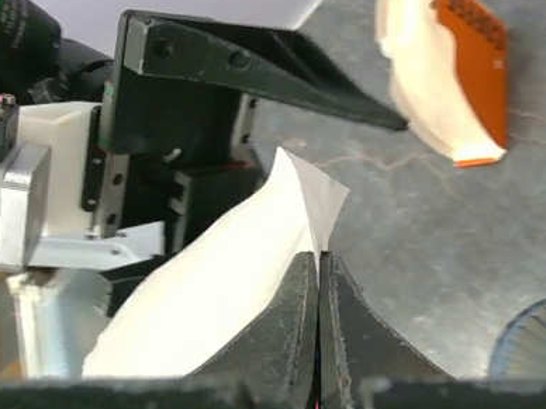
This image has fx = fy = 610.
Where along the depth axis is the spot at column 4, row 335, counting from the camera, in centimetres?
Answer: about 316.9 cm
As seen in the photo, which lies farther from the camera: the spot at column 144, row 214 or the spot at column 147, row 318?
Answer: the spot at column 144, row 214
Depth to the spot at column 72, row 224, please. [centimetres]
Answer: about 27.6 cm
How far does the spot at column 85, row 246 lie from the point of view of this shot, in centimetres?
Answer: about 29.9 cm
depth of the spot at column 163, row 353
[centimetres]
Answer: about 17.5 cm
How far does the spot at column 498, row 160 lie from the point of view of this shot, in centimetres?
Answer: about 54.2 cm
